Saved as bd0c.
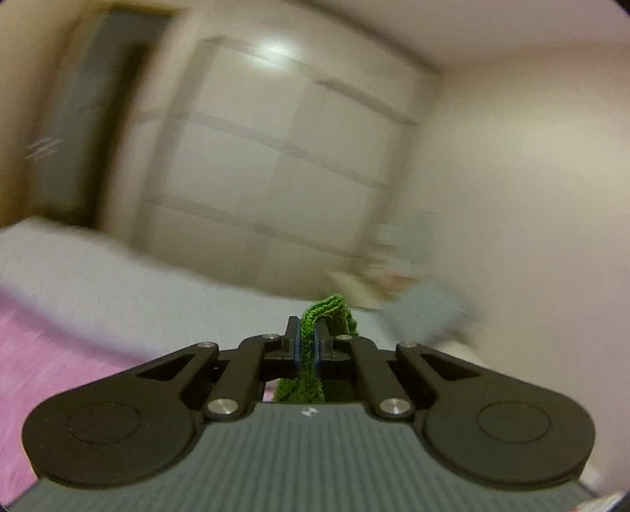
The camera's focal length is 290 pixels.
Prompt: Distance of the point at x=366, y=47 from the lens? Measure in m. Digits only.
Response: 1.90

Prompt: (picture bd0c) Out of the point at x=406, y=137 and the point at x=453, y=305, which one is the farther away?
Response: point at x=406, y=137

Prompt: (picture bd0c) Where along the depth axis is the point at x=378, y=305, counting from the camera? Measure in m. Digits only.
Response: 1.57

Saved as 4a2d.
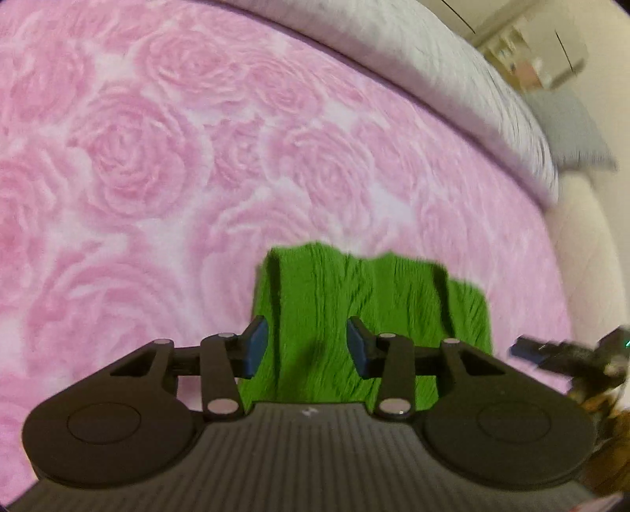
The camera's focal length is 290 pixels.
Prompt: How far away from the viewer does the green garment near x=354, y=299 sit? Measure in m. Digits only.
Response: 0.22

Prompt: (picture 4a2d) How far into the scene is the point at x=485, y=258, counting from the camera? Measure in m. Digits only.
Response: 0.42

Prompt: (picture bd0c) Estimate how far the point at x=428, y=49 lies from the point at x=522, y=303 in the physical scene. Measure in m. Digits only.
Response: 2.00

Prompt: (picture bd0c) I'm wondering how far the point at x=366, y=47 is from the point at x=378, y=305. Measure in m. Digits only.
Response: 1.97

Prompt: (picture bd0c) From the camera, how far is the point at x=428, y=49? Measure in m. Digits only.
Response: 1.80

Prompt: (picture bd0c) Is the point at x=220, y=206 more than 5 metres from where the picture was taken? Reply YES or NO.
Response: NO

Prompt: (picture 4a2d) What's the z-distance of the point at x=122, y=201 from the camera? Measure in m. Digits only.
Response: 0.17

